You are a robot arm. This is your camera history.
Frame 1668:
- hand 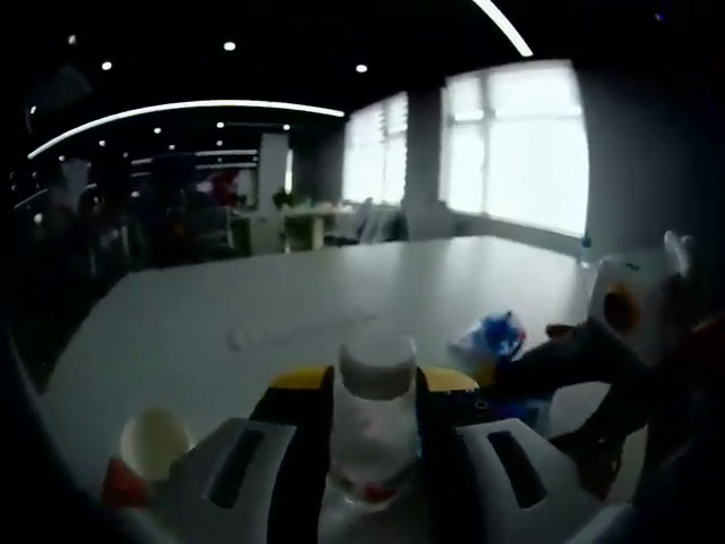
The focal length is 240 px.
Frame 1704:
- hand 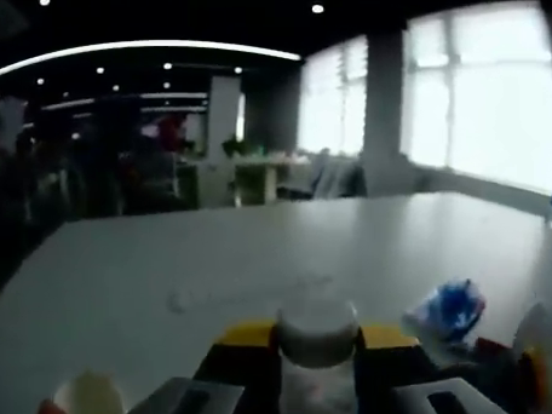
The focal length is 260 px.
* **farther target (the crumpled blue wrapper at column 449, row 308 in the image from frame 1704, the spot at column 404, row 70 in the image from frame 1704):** spot at column 404, row 70 in the image from frame 1704
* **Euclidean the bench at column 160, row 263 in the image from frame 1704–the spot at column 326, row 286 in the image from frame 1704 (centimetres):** 35
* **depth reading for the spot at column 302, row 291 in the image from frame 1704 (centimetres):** 43
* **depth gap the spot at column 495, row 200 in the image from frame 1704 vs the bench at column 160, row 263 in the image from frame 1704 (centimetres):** 108
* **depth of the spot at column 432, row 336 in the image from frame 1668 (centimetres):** 41
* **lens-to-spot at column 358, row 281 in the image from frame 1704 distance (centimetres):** 46
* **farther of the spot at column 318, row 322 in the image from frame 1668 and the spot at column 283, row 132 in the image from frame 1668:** spot at column 283, row 132 in the image from frame 1668
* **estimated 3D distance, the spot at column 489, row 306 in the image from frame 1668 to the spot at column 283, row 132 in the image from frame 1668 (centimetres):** 570
